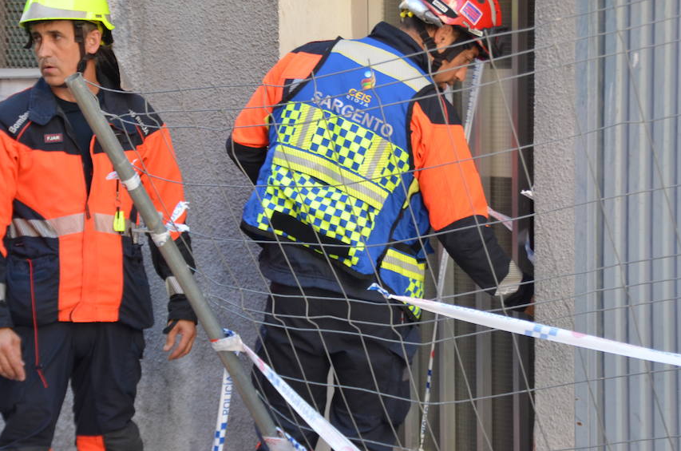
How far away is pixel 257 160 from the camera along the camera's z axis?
3985 mm

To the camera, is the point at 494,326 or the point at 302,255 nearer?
the point at 494,326

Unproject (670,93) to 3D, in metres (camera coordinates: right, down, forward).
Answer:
(1.02, -0.41, 3.70)

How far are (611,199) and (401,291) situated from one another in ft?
2.41

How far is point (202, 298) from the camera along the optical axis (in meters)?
3.07

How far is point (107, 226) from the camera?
4007 mm

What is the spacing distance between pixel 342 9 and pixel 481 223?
1397 millimetres

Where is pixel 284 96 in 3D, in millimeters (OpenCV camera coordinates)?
(-177, -408, 3761)

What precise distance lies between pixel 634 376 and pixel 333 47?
1417 mm

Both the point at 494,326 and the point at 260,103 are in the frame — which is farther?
the point at 260,103

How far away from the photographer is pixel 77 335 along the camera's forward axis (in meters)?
4.04

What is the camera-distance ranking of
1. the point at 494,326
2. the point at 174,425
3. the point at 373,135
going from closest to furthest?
the point at 494,326 → the point at 373,135 → the point at 174,425

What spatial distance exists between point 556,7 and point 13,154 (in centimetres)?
182

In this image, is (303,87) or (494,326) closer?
(494,326)

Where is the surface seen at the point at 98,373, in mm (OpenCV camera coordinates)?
(-835, 510, 4097)

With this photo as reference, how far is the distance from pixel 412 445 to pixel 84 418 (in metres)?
1.32

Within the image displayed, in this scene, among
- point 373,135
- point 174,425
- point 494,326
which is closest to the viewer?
point 494,326

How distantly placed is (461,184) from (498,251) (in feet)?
0.82

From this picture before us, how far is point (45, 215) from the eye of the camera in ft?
12.9

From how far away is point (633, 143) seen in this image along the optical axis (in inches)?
149

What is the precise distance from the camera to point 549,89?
3.81m

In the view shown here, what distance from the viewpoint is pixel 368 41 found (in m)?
3.75

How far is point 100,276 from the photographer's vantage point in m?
3.99
